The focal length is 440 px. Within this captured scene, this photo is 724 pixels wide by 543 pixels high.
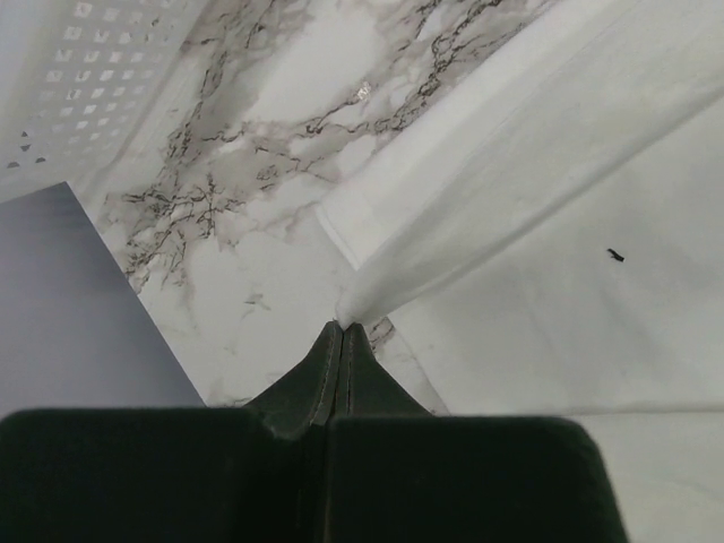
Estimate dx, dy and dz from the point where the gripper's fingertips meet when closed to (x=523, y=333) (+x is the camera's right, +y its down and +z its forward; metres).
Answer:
(0.077, 0.006, 0.048)

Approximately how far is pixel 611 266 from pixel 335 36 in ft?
0.516

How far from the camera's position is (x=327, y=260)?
23.2 centimetres

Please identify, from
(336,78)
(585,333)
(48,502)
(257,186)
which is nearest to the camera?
(48,502)

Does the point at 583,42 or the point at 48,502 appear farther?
the point at 583,42

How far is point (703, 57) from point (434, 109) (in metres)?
0.095

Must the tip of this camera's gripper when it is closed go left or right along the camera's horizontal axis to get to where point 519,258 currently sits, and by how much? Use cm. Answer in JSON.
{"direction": "right", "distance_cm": 7.3}

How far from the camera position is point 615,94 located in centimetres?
16.2

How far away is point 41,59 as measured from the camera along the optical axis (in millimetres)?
146

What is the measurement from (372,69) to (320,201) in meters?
0.067

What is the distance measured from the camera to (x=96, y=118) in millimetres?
222

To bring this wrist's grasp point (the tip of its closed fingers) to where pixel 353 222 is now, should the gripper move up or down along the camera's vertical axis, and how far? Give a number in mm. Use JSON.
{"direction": "up", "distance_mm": 46}

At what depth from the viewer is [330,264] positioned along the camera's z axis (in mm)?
232

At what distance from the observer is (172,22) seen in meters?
0.208

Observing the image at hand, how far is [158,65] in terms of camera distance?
22.6 centimetres

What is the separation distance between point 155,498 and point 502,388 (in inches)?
7.81

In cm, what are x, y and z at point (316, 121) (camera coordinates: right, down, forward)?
(-2.4, -7.6, 21.7)

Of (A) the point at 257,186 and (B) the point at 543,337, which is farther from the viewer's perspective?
(A) the point at 257,186

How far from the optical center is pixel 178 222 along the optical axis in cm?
27.0

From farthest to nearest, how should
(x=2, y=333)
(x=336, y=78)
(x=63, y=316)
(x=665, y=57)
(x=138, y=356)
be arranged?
(x=138, y=356)
(x=63, y=316)
(x=2, y=333)
(x=336, y=78)
(x=665, y=57)

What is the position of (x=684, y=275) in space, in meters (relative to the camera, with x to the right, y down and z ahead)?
(0.122, -0.001, 0.167)

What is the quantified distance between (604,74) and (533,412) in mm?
144

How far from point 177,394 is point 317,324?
0.147 meters

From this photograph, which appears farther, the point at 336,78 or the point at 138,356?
the point at 138,356

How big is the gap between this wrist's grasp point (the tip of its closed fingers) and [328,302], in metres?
0.090

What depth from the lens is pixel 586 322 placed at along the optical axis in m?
0.185

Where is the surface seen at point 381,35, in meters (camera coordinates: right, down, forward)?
(0.007, -0.107, 0.194)
